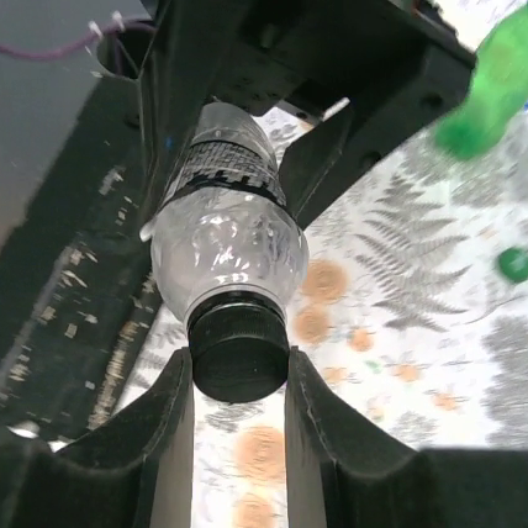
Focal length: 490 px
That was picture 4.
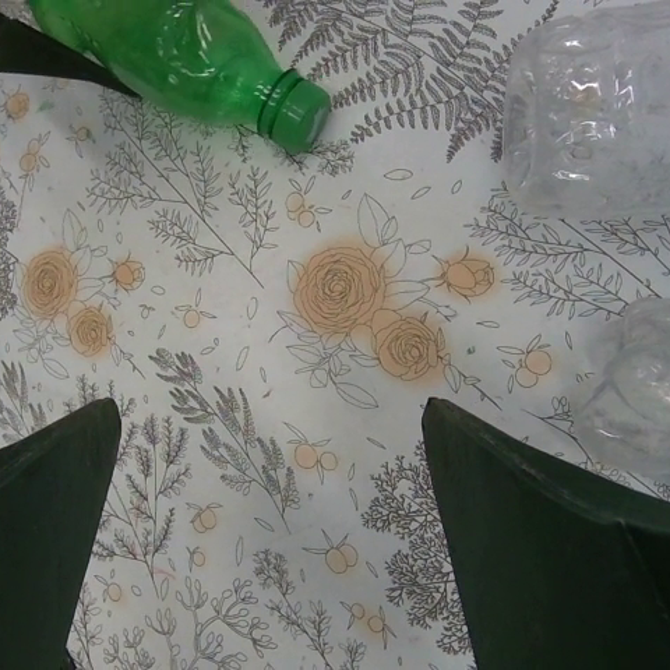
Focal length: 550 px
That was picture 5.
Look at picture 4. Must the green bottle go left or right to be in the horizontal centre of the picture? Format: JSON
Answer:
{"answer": "left"}
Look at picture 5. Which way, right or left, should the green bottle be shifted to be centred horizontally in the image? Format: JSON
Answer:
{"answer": "right"}
